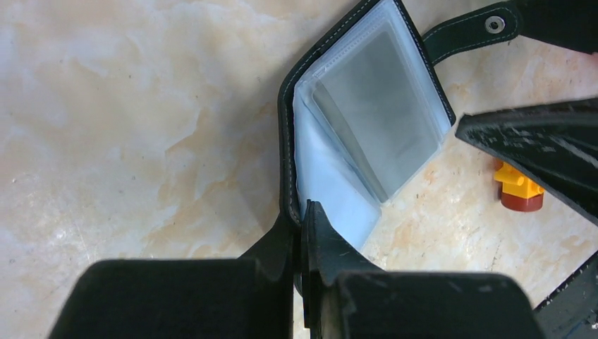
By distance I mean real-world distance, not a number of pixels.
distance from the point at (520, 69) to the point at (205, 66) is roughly 22.7 cm
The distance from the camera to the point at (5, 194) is 12.6 cm.
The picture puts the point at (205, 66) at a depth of 14.5 cm.
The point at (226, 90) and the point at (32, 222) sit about 10.3 cm from each other.
